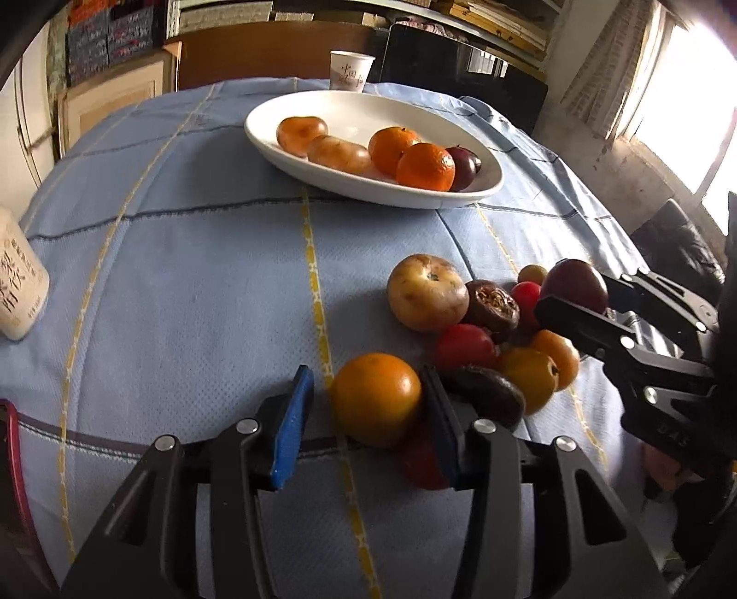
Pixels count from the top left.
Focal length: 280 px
depth reading for the spot at column 438, row 301	13.1 centimetres.
3D distance between the spot at column 573, row 147 and the spot at column 509, row 312	165.6 centimetres.
the spot at column 509, row 312 range from camera	14.8 centimetres.
the spot at column 224, row 239 observed depth	16.3 centimetres.
